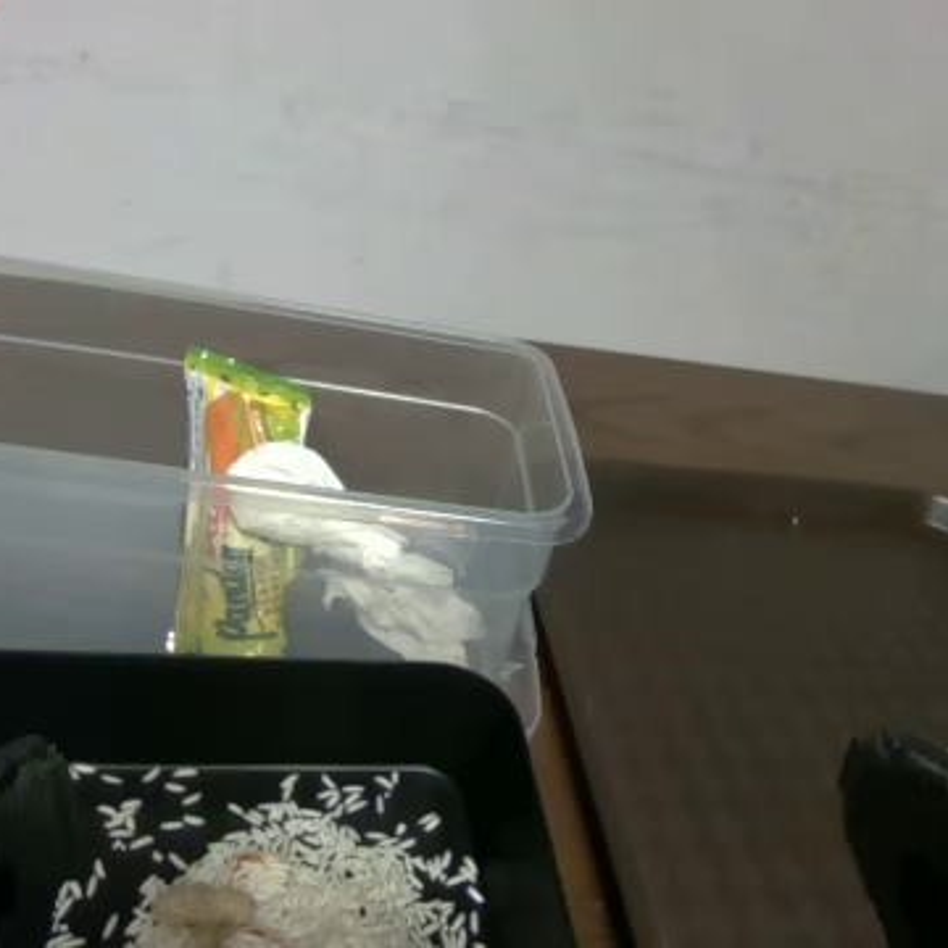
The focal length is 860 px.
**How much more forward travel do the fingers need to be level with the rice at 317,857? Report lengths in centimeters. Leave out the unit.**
10.7

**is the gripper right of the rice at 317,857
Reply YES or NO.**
YES

